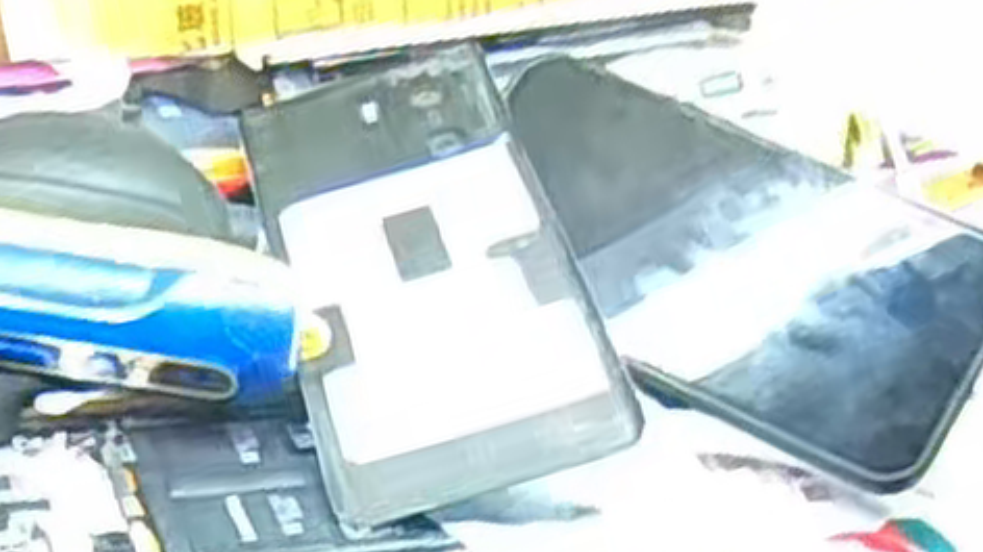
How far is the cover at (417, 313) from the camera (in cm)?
40.3
